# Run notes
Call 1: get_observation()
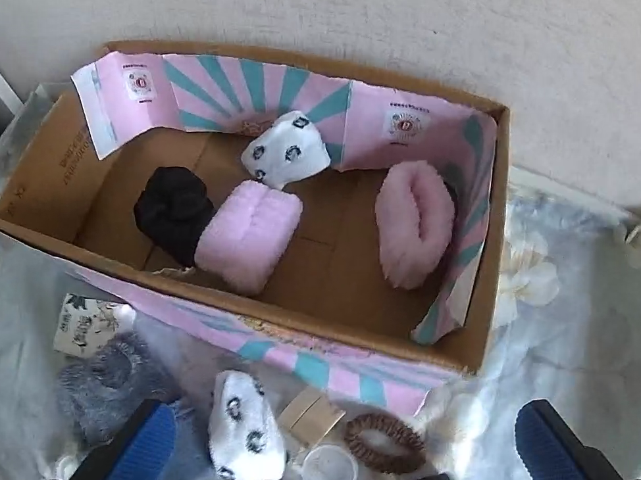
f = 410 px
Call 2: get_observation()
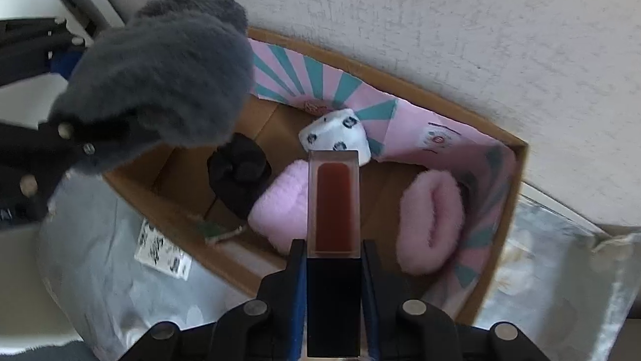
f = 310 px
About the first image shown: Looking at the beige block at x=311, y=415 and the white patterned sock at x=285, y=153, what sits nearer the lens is the beige block.
